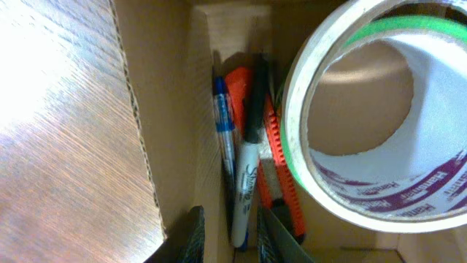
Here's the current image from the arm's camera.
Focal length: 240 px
How far sideways, vertically and forward or back is the green tape seen at x=441, y=25 from the tool tip, in cm?

Right by 7.9 cm, up by 7.0 cm and forward by 2.6 cm.

